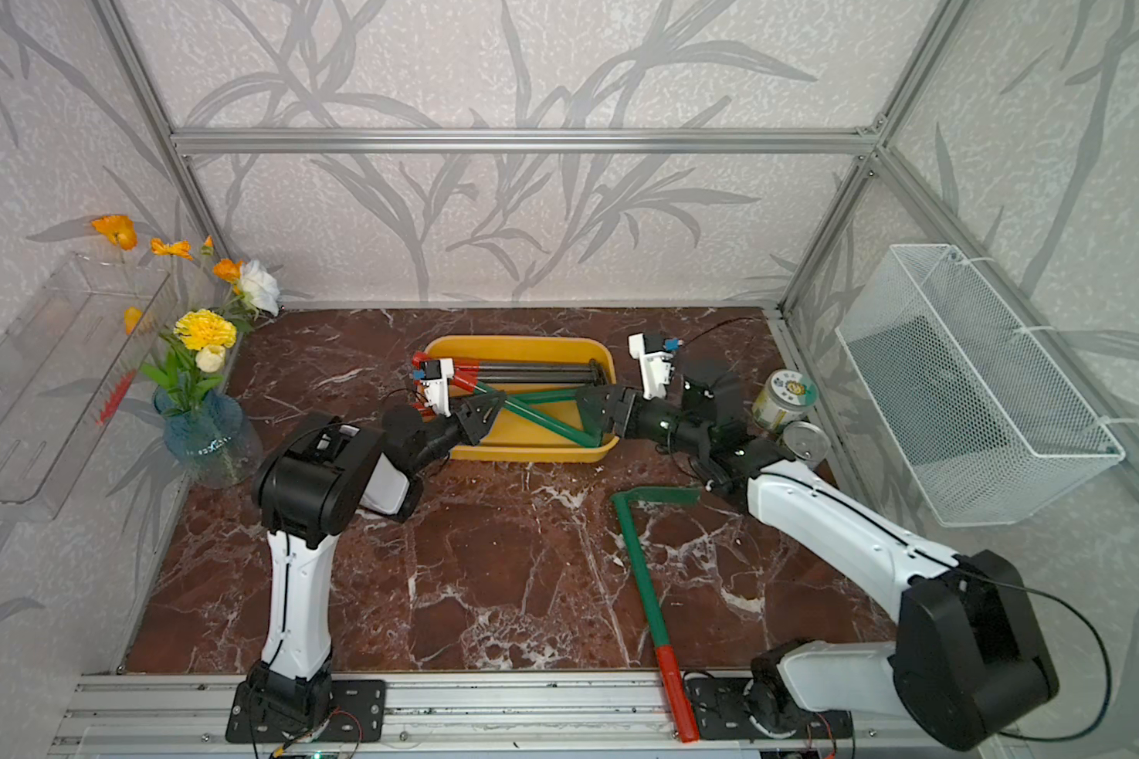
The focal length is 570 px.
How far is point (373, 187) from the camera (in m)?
1.06
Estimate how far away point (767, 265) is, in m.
1.21
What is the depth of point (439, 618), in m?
0.83
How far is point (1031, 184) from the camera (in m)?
0.72
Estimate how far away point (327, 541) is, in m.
0.59
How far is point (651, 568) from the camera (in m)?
0.88
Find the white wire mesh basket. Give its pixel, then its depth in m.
(1008, 448), 0.607 m
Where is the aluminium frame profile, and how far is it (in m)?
(188, 142), 0.950 m
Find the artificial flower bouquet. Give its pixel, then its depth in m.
(207, 327), 0.772 m
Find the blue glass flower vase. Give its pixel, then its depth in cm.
(210, 439), 88.4 cm
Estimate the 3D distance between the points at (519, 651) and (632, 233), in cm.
78.4
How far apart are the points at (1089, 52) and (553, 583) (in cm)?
93.8
